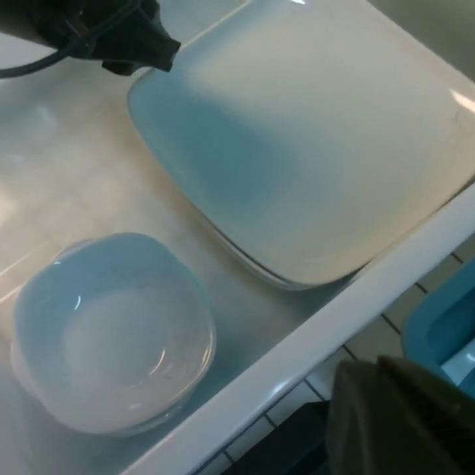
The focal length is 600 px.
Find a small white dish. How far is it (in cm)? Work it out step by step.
Pixel: (113, 327)
Edge pixels: (43, 405), (183, 265)
Span in pixels = sqrt((183 - 43)**2 + (405 - 265)**2) = 198 px
Physical span ~ 12.9 cm
Depth = focal length * physical span / span in pixels = 600 * 12.9 / 198 = 39.1 cm
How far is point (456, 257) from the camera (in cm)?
45.5
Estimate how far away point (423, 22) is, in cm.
52.3
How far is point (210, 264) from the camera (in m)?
0.468
